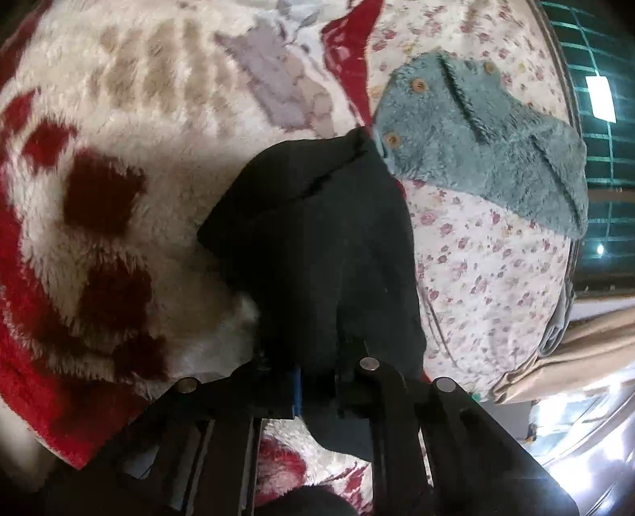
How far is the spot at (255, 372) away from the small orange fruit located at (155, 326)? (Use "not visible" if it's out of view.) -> not visible
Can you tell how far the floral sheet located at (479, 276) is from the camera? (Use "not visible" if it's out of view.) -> I'd say 52.2cm.
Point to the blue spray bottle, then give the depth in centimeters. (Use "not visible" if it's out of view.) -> not visible
